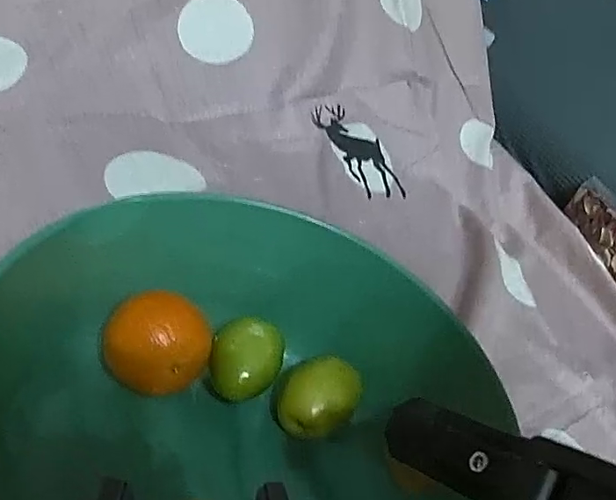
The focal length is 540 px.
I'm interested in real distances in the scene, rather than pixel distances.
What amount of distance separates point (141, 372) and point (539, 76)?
23.14 inches

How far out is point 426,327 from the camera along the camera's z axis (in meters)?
0.23

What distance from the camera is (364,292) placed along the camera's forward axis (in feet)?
0.81

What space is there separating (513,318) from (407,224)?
11.4cm

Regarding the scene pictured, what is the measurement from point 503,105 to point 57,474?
0.59 m

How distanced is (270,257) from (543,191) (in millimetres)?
427

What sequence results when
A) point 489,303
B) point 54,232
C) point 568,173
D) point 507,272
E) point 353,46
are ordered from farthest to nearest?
1. point 568,173
2. point 353,46
3. point 507,272
4. point 489,303
5. point 54,232

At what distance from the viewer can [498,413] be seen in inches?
7.79

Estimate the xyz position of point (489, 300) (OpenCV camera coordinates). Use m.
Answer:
(0.137, 0.033, 0.390)

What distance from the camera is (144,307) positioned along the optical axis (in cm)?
21.5

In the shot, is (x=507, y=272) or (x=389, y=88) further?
(x=389, y=88)

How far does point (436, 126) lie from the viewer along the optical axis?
52.9cm

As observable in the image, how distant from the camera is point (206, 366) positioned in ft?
0.81

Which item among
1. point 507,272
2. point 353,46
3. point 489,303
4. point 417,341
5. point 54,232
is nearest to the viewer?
point 54,232

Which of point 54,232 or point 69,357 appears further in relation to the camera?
point 69,357

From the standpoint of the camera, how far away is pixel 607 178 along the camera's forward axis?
541 millimetres

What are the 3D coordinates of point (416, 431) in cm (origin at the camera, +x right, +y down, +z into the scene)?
(2.9, 4.6, 13.4)

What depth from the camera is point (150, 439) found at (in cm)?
21.1

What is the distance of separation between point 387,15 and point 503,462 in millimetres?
480

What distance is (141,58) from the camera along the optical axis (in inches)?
16.57

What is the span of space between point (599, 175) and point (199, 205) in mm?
498

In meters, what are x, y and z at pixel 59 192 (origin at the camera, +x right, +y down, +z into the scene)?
(-0.150, -0.041, 0.307)

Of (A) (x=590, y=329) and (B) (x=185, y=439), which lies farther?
(A) (x=590, y=329)
